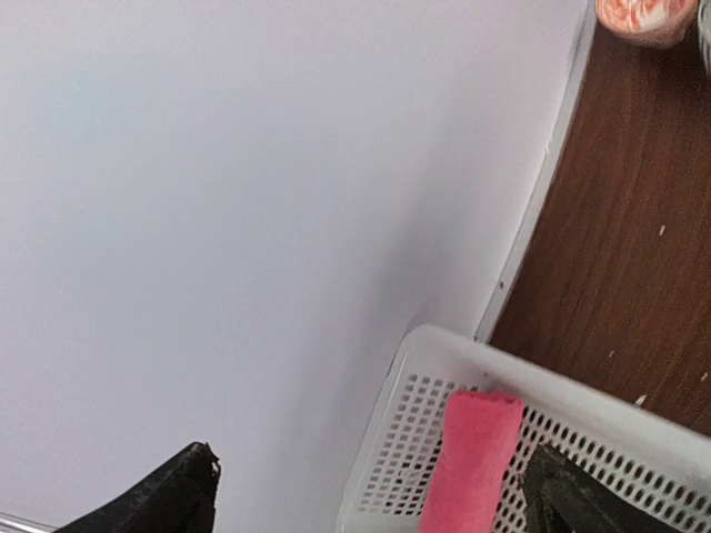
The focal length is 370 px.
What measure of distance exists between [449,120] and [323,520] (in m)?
0.496

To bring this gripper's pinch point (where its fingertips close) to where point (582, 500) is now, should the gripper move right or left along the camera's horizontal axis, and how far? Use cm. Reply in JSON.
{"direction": "right", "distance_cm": 4.7}

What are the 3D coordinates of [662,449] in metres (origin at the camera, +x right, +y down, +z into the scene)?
(0.150, 0.086, 0.133)

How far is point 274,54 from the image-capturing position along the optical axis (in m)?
0.249

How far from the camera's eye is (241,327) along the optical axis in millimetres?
305

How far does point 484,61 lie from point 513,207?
15.6cm

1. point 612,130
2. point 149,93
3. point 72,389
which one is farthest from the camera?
point 612,130

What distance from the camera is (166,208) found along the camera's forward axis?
0.254 meters

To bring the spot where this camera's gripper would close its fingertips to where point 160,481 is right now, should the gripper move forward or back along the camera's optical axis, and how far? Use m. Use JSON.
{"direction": "back", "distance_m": 0.024}

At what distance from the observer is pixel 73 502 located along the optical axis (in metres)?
0.280

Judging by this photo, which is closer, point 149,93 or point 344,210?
point 149,93

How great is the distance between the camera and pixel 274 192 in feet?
0.929

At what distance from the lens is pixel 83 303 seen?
245 mm

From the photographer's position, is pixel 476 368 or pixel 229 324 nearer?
pixel 229 324

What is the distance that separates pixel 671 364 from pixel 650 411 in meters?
0.039

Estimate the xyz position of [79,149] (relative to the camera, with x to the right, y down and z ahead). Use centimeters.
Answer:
(-21.4, -9.6, 21.3)

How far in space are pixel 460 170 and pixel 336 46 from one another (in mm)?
162

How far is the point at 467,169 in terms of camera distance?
1.118ft

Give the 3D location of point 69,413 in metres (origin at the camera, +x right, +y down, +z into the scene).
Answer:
(-0.278, 0.128, 0.260)

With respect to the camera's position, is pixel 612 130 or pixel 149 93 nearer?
pixel 149 93

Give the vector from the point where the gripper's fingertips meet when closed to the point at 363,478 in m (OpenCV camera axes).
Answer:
(-0.002, 0.143, 0.237)

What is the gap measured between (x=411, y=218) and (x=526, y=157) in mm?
154

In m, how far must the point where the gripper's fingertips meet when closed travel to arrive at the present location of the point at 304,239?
0.232

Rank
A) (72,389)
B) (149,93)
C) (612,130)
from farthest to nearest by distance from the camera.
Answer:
(612,130)
(72,389)
(149,93)

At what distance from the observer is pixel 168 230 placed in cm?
25.9

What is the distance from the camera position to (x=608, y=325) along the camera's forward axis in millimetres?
270

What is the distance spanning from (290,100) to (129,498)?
0.907 ft
